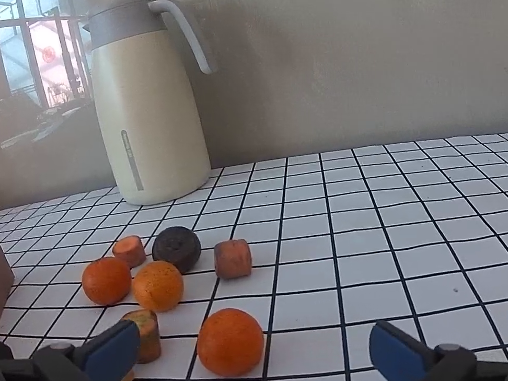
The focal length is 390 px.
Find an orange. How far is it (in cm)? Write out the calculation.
Pixel: (229, 344)
Endpoints: (200, 329), (261, 356)
Span in the image = √((261 - 200)² + (356 - 329)²) = 67 px
Actual span ≈ 3.7 cm
Depth = focal length × actual span / span in the image = 390 × 3.7 / 67 = 21.5 cm
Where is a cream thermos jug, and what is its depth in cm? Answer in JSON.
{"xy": [148, 117], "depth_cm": 43.8}
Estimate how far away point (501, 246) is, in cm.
26.5
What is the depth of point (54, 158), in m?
0.62
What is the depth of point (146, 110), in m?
0.43
